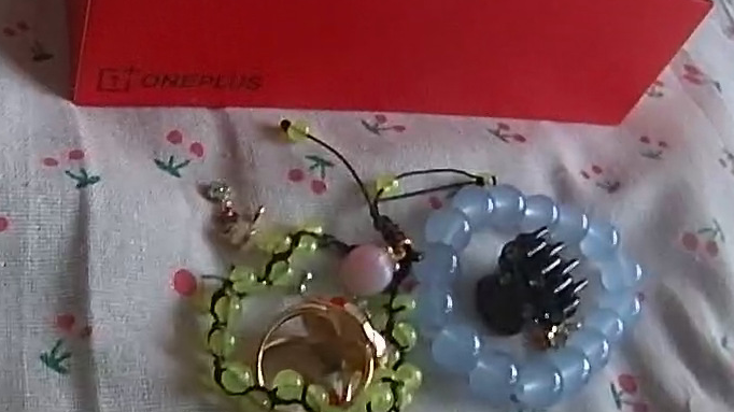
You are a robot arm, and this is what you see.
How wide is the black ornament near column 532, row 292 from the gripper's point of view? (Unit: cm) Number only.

2.3

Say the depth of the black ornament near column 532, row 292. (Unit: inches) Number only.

7.3

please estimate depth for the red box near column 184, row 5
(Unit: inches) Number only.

6.7

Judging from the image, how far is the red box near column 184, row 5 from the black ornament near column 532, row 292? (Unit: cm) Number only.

10.6

